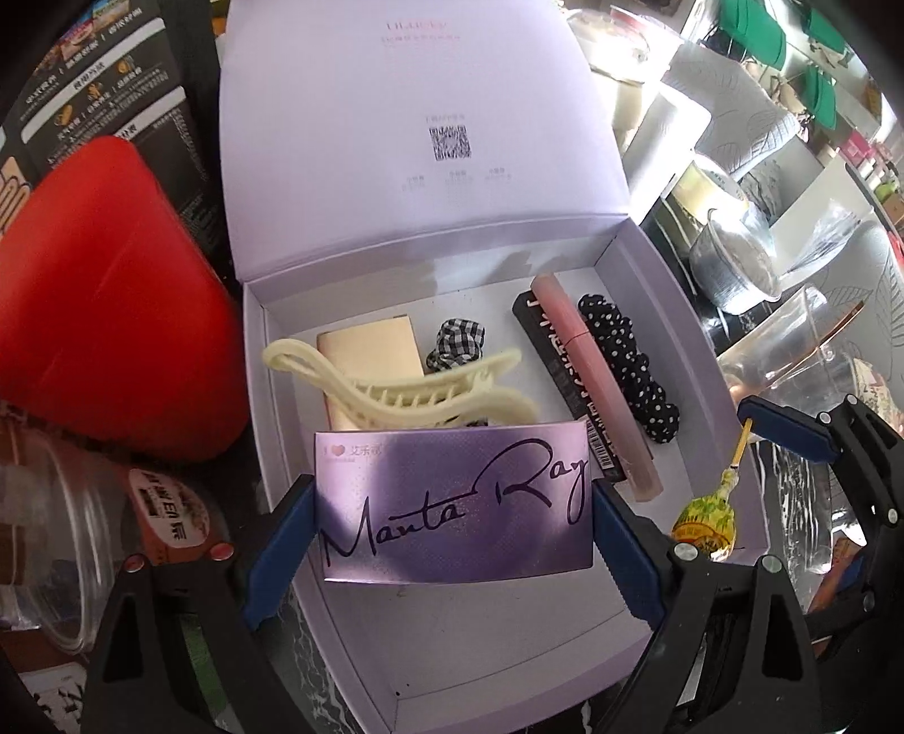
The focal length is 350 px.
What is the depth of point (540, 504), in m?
0.101
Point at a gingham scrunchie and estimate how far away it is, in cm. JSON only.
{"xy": [458, 339], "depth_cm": 16.6}
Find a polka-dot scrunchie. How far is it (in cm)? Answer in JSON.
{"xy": [633, 367], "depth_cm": 17.9}
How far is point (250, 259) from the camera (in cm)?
13.1
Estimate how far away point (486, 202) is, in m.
0.153
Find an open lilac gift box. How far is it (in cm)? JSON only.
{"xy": [256, 362], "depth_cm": 12.8}
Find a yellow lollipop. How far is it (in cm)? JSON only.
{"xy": [704, 523], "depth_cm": 8.9}
